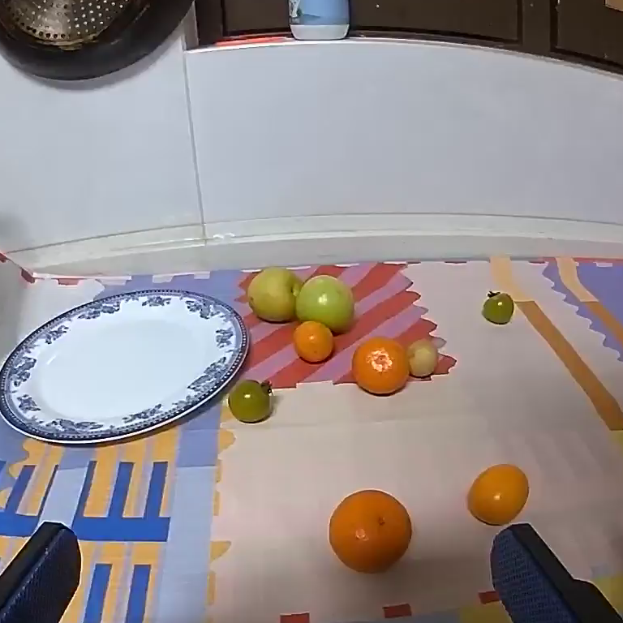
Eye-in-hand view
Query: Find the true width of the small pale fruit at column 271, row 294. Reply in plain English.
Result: Approximately 44 millimetres.
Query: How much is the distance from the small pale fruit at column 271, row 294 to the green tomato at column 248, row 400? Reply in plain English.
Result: My estimate is 128 millimetres.
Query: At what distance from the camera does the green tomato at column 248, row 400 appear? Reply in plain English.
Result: Estimated at 331 millimetres.
